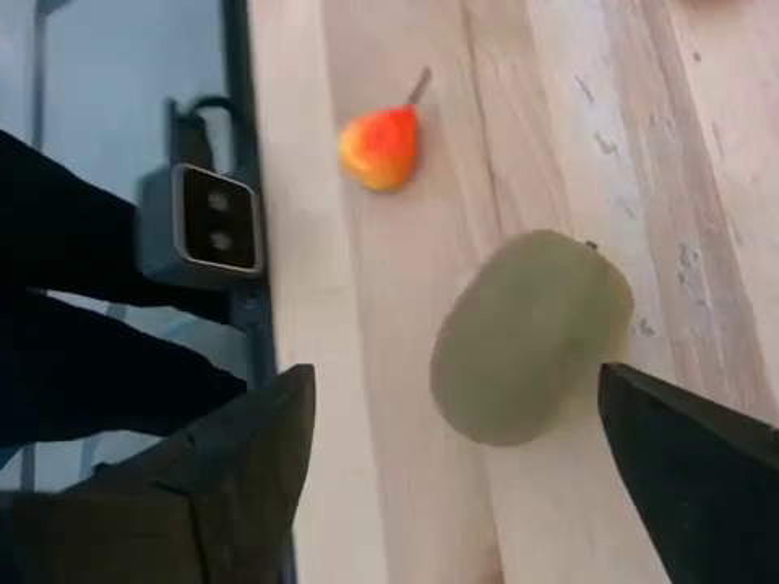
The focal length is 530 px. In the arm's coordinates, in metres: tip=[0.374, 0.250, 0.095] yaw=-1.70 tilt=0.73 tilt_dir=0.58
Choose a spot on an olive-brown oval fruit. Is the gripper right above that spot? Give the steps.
Olive-brown oval fruit: pixel (528, 338)
Going straight down, the gripper lands at: (523, 385)
Error right in the image ~ 0.002 m
Error up in the image ~ 0.012 m
Image right, in the arm's axes = (cos(yaw), sin(yaw)) = (cos(-1.70), sin(-1.70)) = (-0.129, -0.992)
Image up, in the arm's axes = (-sin(yaw), cos(yaw)) = (0.992, -0.129)
Move = error right * image right + error up * image up = 0.002 * (-0.129, -0.992) + 0.012 * (0.992, -0.129) = (0.012, -0.004) m
New position = tip + move = (0.374, 0.250) + (0.012, -0.004) = (0.386, 0.246) m
Length of the move = sqrt(0.012**2 + (-0.004)**2) = 0.013 m
Lined up (within 0.02 m)? 0.013 < 0.02, so yes
